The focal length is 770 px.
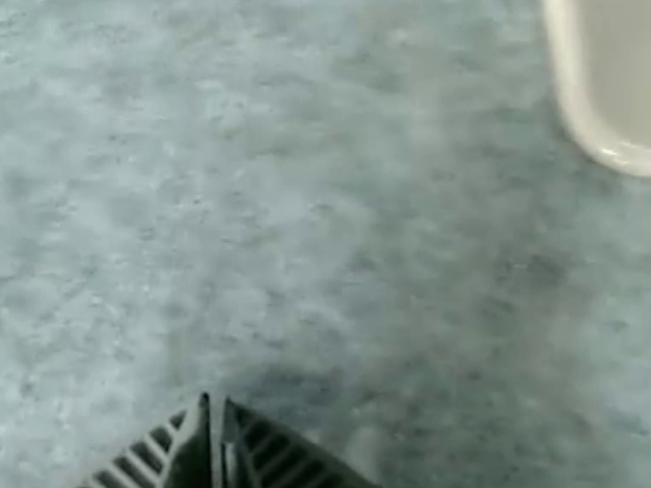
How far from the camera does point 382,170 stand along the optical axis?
17.5cm

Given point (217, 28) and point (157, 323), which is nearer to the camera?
point (157, 323)

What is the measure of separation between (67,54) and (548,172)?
11.4 centimetres

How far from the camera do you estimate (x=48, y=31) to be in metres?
0.183

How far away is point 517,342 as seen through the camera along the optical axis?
164 mm

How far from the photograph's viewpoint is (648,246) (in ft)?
0.567

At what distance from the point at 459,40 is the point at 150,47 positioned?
73mm

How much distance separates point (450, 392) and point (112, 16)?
11.7cm

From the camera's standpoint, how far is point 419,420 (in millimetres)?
157

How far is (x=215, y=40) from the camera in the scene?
18.5 cm

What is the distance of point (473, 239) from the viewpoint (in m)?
0.171

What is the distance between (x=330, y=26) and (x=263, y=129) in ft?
0.104

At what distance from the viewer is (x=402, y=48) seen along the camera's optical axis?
0.187m

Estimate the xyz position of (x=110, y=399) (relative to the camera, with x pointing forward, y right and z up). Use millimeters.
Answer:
(154, -44, -32)

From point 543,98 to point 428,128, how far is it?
0.028 meters

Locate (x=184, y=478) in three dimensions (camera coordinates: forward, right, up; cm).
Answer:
(10.8, -2.0, -3.3)

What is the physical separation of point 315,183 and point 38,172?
0.062m

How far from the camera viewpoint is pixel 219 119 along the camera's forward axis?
0.177 m

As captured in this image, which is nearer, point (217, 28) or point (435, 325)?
point (435, 325)

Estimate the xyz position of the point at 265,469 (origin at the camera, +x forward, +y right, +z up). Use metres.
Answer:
(0.108, -0.008, -0.032)

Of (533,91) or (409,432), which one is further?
(533,91)
